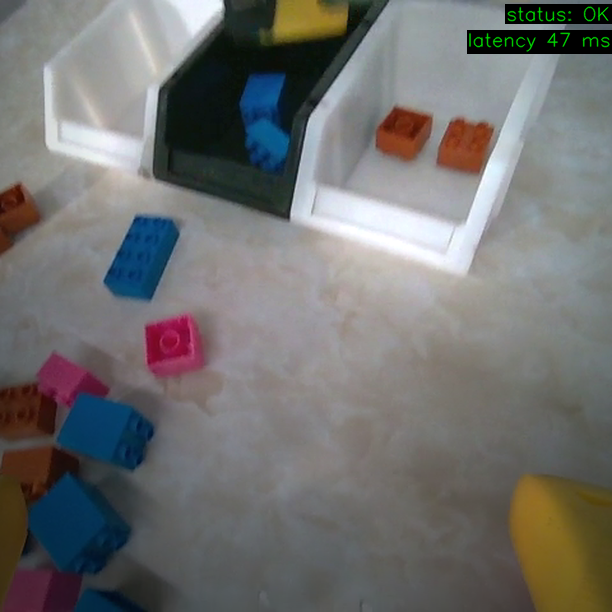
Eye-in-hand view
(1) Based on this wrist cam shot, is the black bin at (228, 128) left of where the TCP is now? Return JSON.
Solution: {"result": true}
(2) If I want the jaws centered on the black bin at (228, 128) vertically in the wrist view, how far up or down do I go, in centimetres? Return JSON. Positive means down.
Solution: {"down_cm": -2.6}
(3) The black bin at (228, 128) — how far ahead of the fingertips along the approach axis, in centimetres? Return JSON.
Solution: {"result_cm": 39.4}
